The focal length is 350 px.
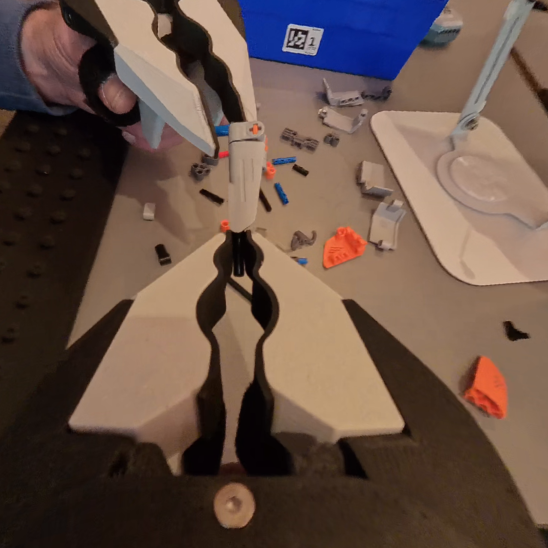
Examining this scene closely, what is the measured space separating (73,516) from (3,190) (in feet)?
0.877

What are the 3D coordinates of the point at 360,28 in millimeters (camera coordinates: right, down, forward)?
(93, -275, 391)

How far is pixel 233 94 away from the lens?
157 millimetres

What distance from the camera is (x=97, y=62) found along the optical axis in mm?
171

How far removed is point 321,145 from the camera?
36.3 cm

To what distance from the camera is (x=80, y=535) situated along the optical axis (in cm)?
4.4

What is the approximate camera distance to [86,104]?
246mm

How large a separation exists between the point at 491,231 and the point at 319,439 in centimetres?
34.7

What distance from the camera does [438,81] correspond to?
1.569 ft

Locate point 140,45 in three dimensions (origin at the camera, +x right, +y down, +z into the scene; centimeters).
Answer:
(-6.1, -10.4, 14.9)

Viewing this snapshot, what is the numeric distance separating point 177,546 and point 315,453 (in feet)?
0.085

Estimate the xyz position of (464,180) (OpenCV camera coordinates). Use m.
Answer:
(0.186, -0.095, 0.366)

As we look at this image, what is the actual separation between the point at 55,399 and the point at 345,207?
296 mm

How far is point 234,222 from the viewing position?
133 millimetres

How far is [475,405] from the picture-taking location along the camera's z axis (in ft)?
0.845

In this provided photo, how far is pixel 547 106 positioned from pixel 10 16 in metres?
0.622

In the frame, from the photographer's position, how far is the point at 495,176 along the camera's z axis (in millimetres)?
379

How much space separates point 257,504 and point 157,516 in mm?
14
